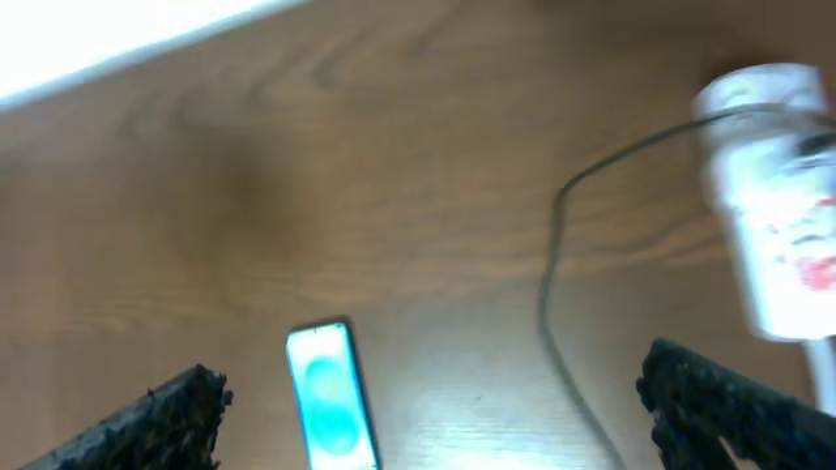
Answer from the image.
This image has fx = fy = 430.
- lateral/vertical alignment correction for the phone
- left: 94 millimeters, down: 259 millimeters
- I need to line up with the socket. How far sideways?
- right: 268 millimeters
